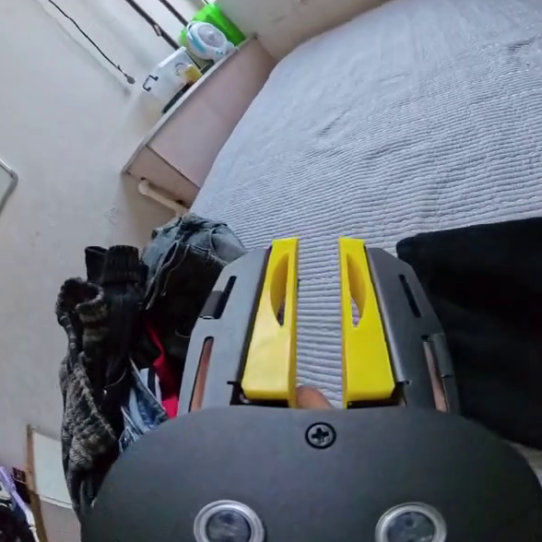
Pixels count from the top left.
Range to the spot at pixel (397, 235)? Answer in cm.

27.7 cm

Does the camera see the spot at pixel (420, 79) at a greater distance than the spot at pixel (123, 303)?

Yes

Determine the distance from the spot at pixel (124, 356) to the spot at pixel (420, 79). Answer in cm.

67.5 cm

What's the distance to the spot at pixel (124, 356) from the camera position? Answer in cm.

29.1 cm

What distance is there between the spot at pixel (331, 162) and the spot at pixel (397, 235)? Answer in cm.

22.4 cm

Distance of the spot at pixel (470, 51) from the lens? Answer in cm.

28.8 cm

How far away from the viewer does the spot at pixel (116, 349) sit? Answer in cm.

29.0 cm

